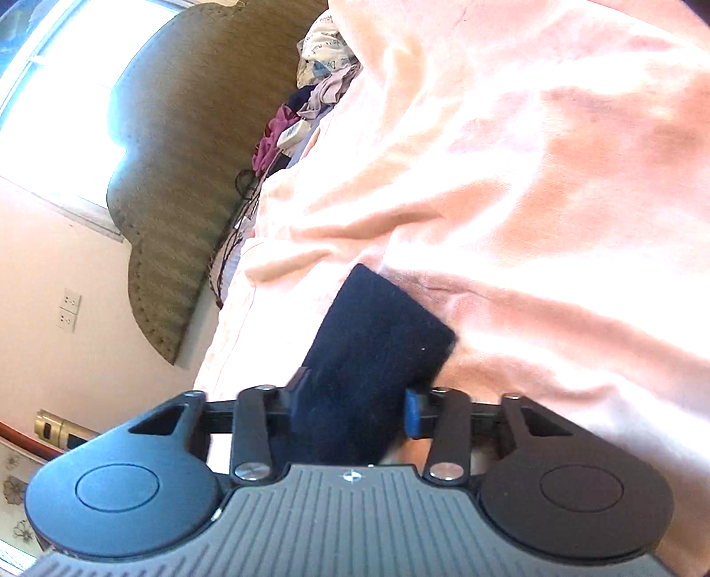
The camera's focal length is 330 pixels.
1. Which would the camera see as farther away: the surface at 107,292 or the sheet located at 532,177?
The surface at 107,292
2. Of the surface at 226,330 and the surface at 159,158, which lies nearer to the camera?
The surface at 226,330
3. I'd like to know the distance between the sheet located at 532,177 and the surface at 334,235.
15.1 cm
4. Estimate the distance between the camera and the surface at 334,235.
22.9 cm
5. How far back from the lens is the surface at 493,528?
4.0 cm
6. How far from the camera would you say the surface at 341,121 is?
31.7 cm
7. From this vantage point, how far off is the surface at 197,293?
119.3 cm
